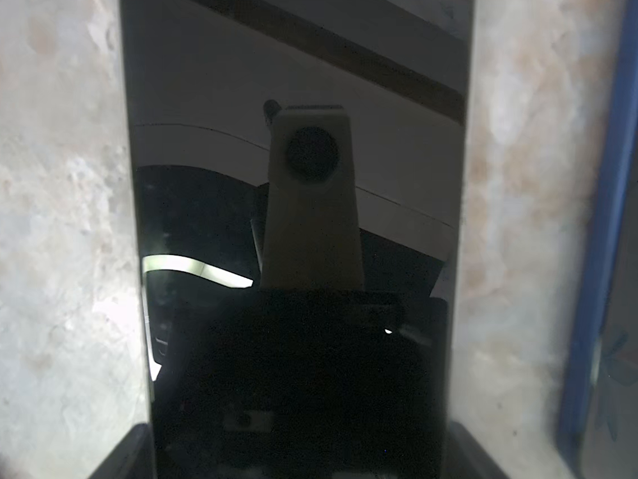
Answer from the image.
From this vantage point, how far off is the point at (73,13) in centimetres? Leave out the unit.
8.8
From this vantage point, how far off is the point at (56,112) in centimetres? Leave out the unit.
9.3
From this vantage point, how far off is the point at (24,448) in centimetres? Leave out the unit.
11.4
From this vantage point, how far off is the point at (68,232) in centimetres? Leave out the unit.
9.9
